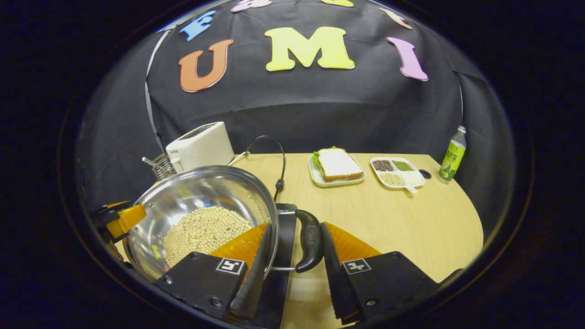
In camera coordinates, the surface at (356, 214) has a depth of 27.2 cm.
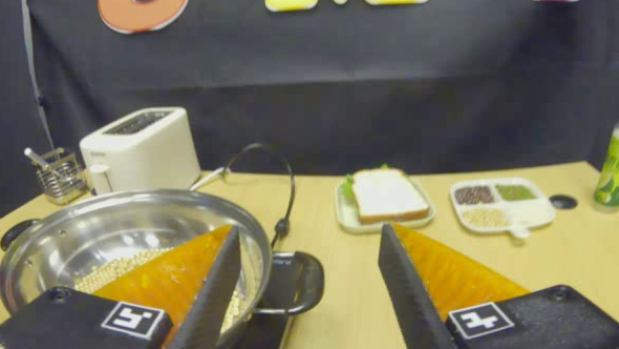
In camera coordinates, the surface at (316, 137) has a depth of 73.4 cm.
